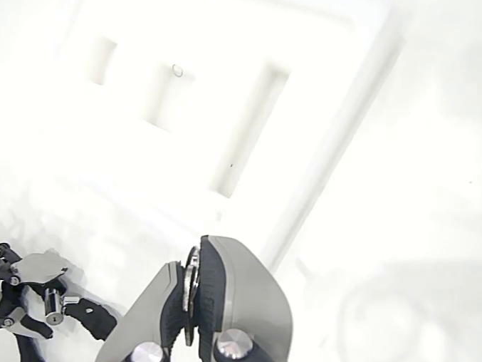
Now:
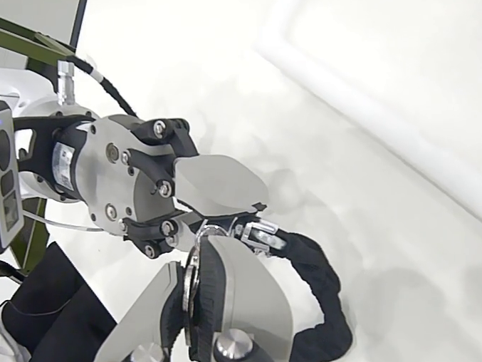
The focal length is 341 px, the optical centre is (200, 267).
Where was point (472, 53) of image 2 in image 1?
[135, 132]
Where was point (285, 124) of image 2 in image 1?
[69, 187]
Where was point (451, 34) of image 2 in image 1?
[124, 122]
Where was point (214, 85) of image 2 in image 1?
[23, 165]
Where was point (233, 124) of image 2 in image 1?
[39, 192]
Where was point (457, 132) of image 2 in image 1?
[136, 178]
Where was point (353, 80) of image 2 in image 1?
[84, 155]
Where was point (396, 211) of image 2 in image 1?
[138, 233]
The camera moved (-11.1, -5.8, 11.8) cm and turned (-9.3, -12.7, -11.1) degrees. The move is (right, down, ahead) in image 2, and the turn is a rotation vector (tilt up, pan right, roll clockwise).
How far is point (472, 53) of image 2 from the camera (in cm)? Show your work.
Match in image 1: (135, 132)
Lens distortion: too large to triangulate
Estimated depth ≈ 16.8 cm
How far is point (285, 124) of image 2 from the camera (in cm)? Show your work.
Match in image 1: (69, 187)
Lens distortion: small
Without the rotation = (69, 187) rotated by (9.3, 12.7, 11.1) degrees = (168, 115)
Disparity in x = 168 - 285 = -117 px
Pixels from centre = 168 - 200 = -32 px
Depth = (focal length × move right - pixels from centre × move ahead) / disparity = (341 × (-11.1) - (-32) × 11.8) / (-117) = (-3785.1 - (-377.6)) / (-117) = -3407.5 / (-117) = 29.1 cm
